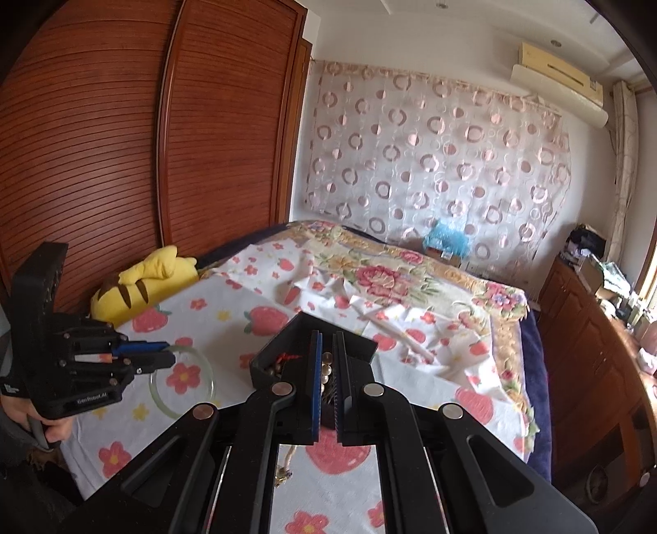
From the viewpoint of this photo, the spot at (141,191) is 0.696 meters away.
The depth of the spot at (141,155) is 0.634 meters.
The depth at the spot at (322,480) is 0.214 meters.
The camera's distance to the spot at (508,242) comes out to 1.631 meters.
Looking through the camera, the spot at (341,404) is about 0.076 meters away.
Seen from the camera, the spot at (173,390) lies at a depth of 0.278 meters.
From the viewpoint of this photo, the spot at (263,238) is 1.225 meters away.
